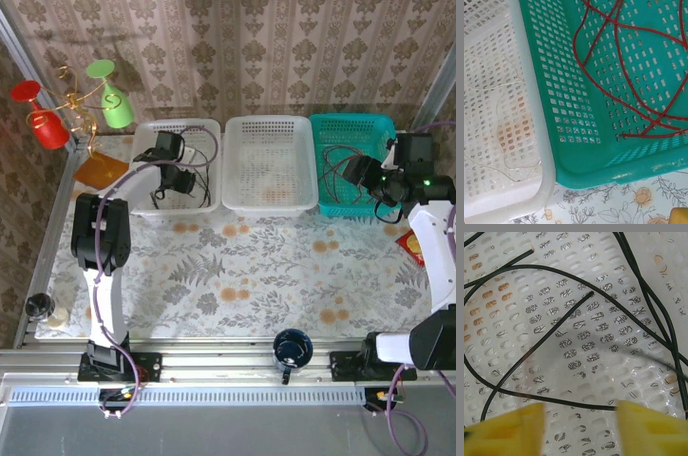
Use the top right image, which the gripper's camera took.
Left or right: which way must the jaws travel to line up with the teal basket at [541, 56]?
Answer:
I'm going with left.
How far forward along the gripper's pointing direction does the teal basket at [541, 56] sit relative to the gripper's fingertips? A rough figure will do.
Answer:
The teal basket at [541, 56] is 23 cm ahead.
